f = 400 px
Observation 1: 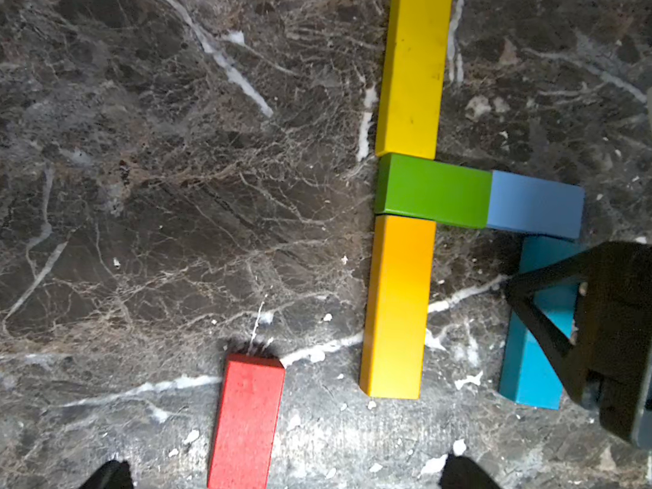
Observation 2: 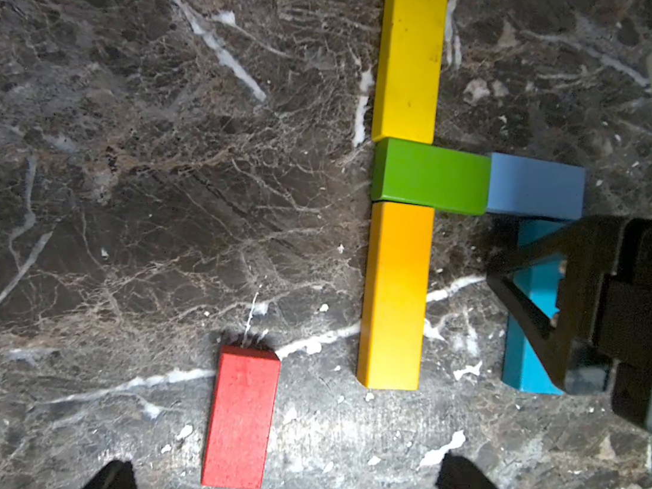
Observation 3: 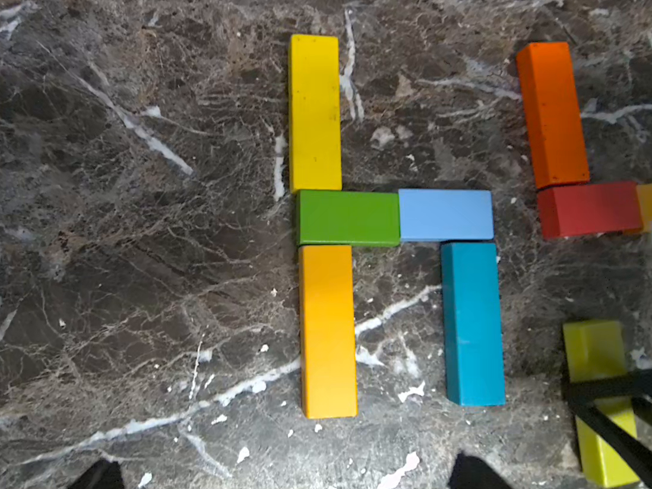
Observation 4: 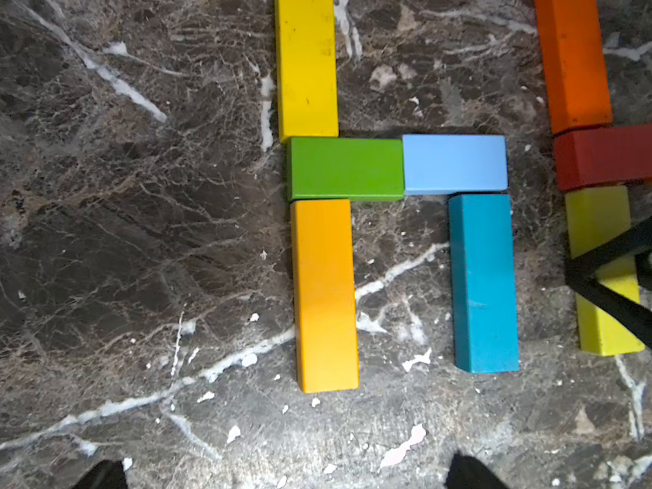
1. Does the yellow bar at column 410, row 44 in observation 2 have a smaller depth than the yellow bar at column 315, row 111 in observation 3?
yes
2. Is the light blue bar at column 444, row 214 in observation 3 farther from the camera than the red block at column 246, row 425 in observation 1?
yes
